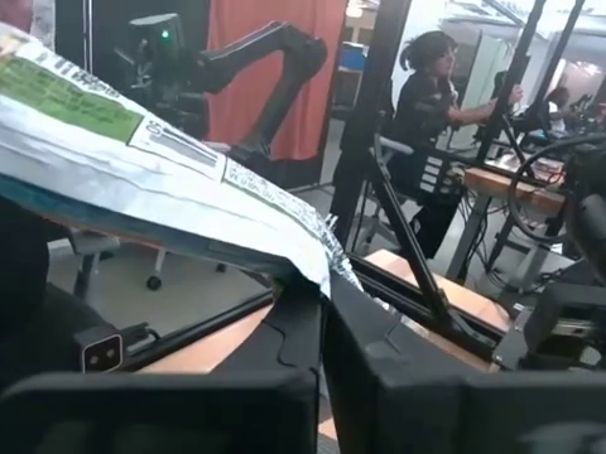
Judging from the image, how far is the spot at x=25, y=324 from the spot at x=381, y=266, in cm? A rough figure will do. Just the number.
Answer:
64
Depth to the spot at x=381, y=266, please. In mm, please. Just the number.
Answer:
798
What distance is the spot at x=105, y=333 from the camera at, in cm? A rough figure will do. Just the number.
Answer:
43
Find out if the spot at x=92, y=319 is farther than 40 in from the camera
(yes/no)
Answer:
No
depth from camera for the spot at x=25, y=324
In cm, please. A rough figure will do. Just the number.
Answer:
67
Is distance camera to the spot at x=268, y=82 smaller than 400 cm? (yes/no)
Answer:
Yes
